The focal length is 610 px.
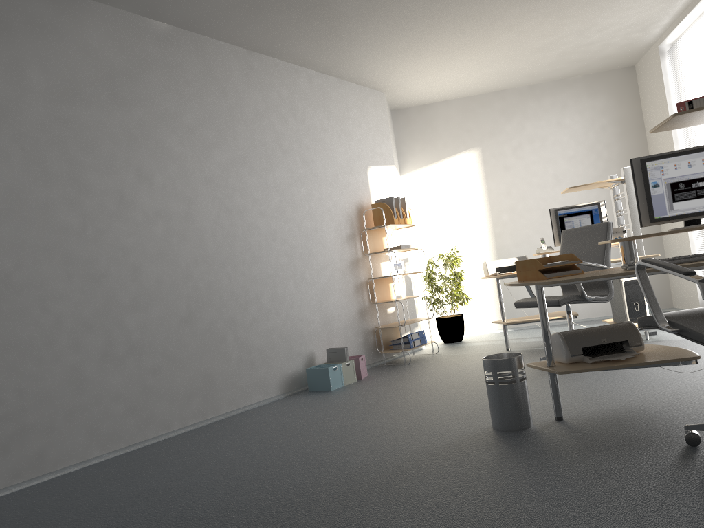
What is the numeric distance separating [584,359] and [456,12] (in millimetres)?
3302

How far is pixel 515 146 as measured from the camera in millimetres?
7602

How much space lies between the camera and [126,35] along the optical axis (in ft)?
14.1

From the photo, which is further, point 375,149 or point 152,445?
point 375,149

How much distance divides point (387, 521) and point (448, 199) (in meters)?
5.93

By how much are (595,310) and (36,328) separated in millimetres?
6187

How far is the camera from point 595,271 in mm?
3344

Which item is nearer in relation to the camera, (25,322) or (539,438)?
(539,438)

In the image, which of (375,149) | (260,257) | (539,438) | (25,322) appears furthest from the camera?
(375,149)

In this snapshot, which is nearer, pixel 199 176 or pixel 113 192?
pixel 113 192

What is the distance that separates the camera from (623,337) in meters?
3.18

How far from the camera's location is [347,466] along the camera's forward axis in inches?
113

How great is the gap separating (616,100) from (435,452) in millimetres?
6051

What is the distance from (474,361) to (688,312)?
3.12m

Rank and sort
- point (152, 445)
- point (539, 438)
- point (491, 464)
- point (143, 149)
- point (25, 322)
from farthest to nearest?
point (143, 149)
point (152, 445)
point (25, 322)
point (539, 438)
point (491, 464)

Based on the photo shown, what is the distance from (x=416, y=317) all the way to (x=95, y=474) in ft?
13.8

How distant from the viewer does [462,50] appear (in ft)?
19.9

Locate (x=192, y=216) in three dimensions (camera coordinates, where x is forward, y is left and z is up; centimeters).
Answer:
(455, 119, 35)

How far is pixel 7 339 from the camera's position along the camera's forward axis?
339 centimetres

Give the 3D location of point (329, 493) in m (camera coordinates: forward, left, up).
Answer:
(2.54, 0.09, -0.96)

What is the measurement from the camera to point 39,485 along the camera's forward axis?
3.35 metres

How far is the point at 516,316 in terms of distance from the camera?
7580mm

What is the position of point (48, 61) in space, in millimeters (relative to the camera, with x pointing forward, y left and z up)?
(3801, 1892, 1262)
